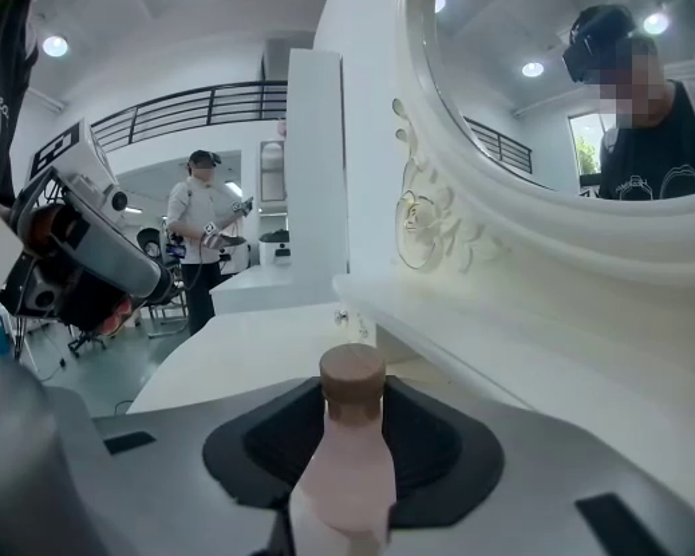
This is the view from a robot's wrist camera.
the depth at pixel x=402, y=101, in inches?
10.6 inches
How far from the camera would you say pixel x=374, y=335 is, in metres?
0.233 metres
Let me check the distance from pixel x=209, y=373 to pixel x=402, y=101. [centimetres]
51.1 centimetres
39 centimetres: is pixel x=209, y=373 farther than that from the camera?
no
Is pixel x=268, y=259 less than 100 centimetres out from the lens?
no
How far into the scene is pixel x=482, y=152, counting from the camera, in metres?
0.188 metres
